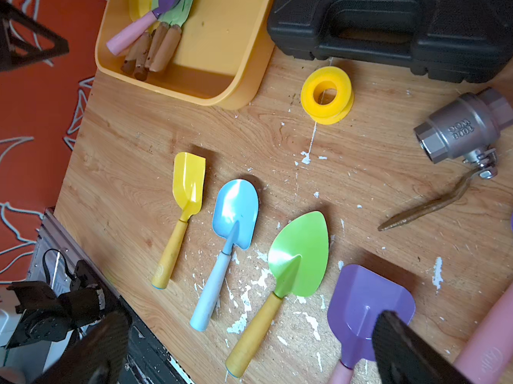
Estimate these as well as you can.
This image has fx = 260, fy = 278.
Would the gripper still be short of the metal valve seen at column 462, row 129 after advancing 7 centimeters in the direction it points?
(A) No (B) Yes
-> (B) Yes
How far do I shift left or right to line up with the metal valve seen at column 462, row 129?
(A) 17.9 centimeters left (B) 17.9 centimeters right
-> (B) 17.9 centimeters right
